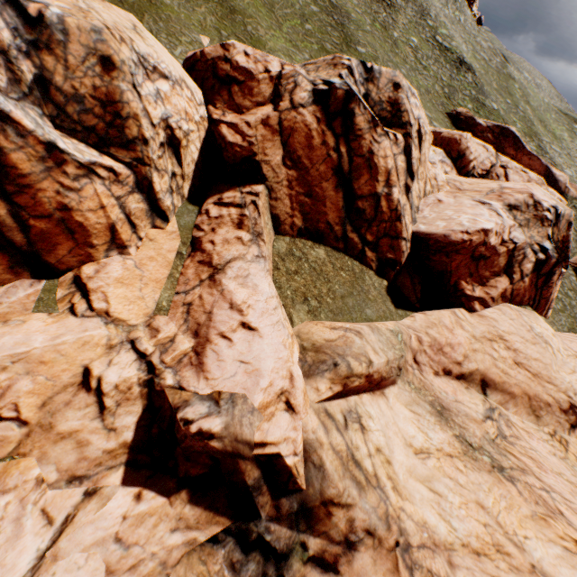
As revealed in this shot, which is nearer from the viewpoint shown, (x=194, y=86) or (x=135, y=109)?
(x=135, y=109)

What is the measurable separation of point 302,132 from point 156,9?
15.6m

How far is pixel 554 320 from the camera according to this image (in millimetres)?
24375

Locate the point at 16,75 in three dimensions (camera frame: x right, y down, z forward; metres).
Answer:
(-8.61, -6.76, 9.14)

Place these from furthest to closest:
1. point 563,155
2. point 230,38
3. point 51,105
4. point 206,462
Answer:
1. point 563,155
2. point 230,38
3. point 51,105
4. point 206,462

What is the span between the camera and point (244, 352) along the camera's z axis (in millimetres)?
11055

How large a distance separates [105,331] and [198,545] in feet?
25.3

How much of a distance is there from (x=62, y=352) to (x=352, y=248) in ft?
48.8

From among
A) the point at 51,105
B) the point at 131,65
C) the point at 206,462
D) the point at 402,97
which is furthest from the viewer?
the point at 402,97

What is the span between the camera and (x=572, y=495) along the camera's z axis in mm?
11602

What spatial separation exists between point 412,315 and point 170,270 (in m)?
14.3

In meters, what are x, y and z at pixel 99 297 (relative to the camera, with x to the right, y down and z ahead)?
(-7.32, 0.37, 11.19)

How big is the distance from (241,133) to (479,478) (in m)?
19.1

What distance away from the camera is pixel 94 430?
948 cm

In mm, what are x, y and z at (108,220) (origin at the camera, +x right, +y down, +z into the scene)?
(-7150, -2706, 11469)

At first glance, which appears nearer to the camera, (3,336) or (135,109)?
(3,336)

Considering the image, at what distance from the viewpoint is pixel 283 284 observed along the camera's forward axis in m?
15.3

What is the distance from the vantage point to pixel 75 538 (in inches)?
302

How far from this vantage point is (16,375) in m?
8.85

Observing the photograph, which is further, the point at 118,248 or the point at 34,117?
the point at 118,248

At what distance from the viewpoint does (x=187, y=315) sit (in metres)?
12.2

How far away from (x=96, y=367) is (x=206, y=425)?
453 centimetres

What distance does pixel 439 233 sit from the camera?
714 inches
